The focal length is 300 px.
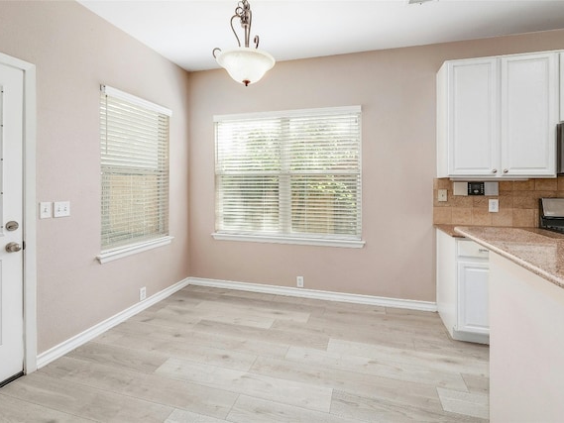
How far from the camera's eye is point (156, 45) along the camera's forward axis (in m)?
3.18

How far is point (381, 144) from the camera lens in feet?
10.6

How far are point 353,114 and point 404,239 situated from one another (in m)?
1.47

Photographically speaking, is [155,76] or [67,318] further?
[155,76]

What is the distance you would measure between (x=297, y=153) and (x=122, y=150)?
181 centimetres

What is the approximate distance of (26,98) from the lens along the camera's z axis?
82.2 inches

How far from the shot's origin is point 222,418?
1719 mm

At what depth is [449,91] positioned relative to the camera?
2723 mm

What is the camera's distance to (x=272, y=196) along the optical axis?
3.67m

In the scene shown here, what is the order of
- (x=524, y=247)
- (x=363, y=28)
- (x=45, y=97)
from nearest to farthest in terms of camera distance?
(x=524, y=247) → (x=45, y=97) → (x=363, y=28)

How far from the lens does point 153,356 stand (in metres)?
2.36

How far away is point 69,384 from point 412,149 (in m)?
3.49

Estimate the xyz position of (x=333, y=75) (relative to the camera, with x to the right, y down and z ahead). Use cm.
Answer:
(58, -151, 337)

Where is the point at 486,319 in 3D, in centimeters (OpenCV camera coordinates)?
(167, 88, 244)

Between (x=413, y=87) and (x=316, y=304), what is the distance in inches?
99.8

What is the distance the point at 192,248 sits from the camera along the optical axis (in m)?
4.01

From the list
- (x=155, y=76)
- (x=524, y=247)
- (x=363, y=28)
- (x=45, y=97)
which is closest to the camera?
(x=524, y=247)

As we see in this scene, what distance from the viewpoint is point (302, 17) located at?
2.64 m

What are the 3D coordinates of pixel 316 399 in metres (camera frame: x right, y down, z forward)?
(0.21, 1.16, 1.86)

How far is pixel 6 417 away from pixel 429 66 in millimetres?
4280

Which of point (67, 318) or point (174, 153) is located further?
point (174, 153)

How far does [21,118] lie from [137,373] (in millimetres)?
1900

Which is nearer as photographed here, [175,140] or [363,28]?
[363,28]
